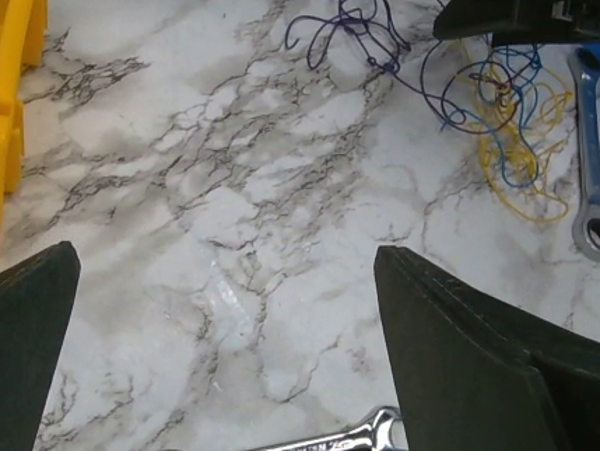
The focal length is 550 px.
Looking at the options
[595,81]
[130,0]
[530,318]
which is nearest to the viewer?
[530,318]

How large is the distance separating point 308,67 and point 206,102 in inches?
3.61

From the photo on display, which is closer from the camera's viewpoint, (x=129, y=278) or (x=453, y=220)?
(x=129, y=278)

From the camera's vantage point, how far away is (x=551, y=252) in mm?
424

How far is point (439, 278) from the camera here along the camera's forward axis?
0.122m

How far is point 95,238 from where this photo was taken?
0.975ft

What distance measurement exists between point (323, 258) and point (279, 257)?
3.0 centimetres

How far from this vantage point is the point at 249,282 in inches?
12.69

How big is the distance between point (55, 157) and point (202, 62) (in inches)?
4.96

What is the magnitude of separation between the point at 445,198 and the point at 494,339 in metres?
0.327

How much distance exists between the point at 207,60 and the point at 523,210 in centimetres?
26.2

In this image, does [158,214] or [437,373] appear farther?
[158,214]

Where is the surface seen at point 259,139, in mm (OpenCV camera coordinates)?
(-28, -58, 367)

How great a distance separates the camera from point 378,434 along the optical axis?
31.2 cm

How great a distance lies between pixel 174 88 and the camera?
1.172ft

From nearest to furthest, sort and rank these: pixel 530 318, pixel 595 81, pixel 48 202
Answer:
1. pixel 530 318
2. pixel 48 202
3. pixel 595 81

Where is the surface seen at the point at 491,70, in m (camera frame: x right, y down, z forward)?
(0.169, -0.137, 0.490)

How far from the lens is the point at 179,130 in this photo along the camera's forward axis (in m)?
0.346

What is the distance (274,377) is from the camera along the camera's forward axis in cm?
30.5

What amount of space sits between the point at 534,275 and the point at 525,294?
0.80 inches

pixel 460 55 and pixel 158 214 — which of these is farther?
pixel 460 55

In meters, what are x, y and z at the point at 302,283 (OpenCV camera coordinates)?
(0.001, 0.035, 0.335)

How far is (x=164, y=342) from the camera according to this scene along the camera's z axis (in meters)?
0.290
